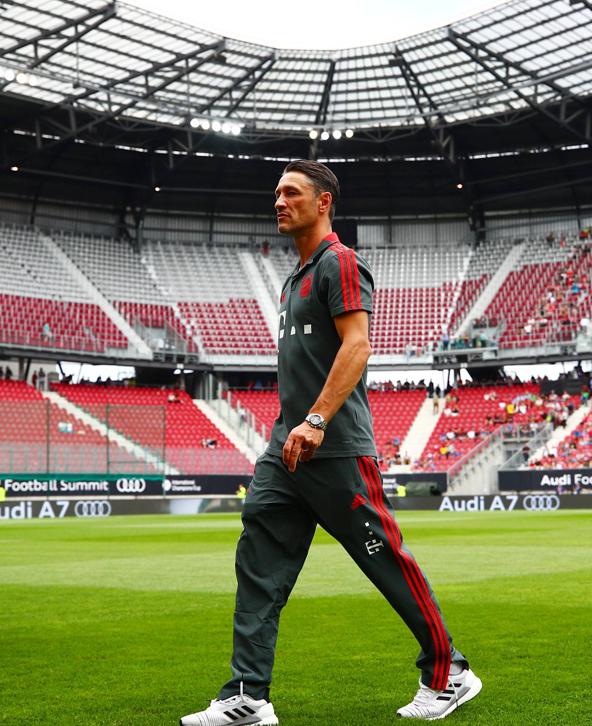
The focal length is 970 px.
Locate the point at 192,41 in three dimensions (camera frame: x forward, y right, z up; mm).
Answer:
(43395, -4629, 14365)

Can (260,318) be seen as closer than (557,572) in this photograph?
No

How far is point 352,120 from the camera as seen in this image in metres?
52.8

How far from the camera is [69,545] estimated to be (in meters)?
17.9

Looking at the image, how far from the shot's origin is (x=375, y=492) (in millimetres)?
4405

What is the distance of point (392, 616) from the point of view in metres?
7.88

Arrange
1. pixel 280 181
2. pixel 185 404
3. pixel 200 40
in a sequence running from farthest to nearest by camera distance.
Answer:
pixel 185 404, pixel 200 40, pixel 280 181

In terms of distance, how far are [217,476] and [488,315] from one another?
22333 millimetres

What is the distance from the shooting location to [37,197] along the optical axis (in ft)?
190

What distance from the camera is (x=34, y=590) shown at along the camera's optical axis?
33.7ft

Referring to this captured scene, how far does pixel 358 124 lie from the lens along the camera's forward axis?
51.8 metres

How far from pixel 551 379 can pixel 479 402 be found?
4635mm

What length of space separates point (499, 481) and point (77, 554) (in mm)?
29155

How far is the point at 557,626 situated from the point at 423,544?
414 inches

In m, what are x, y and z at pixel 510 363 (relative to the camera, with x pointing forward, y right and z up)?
(53.65, 11.88, -0.05)

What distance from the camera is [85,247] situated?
192 ft

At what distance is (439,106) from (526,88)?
4694 mm

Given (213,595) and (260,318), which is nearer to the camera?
(213,595)

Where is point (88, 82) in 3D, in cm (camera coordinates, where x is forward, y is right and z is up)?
(4560, -975, 1315)

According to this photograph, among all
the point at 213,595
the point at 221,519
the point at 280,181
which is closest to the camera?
the point at 280,181

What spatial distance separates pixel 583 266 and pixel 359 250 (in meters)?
14.5

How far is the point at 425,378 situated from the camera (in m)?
57.1

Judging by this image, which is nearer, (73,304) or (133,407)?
(133,407)
